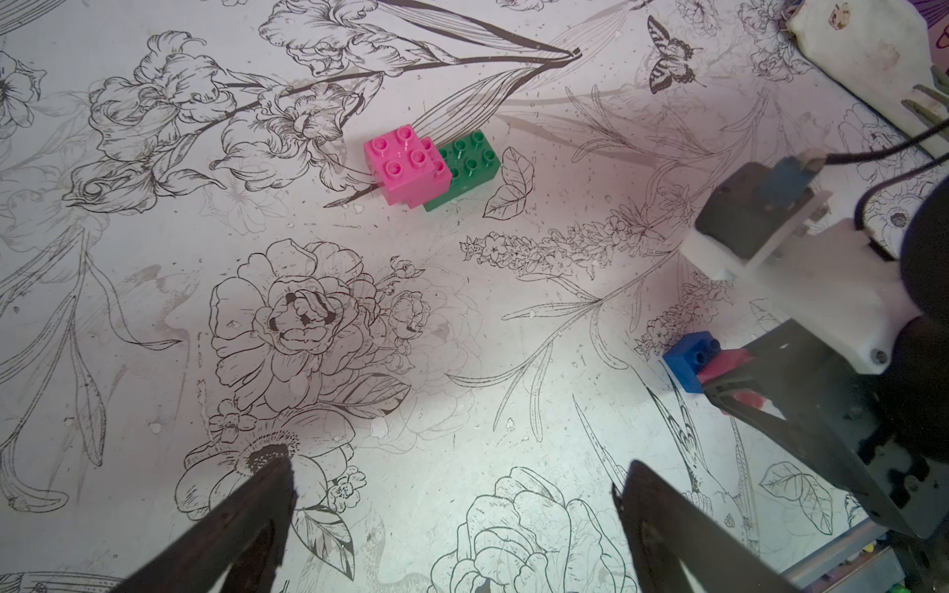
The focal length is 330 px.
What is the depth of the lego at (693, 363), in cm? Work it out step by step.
Actual size ≈ 3.9 cm
Opposite edges: (677, 379), (717, 341)
Apparent size = √((717 − 677)² + (379 − 341)²) = 55 px
Depth = focal length × actual size ÷ apparent size = 330 × 3.9 ÷ 55 = 23.4 cm
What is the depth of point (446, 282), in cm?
24.2
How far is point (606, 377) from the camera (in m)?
0.247
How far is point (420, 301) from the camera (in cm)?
23.6
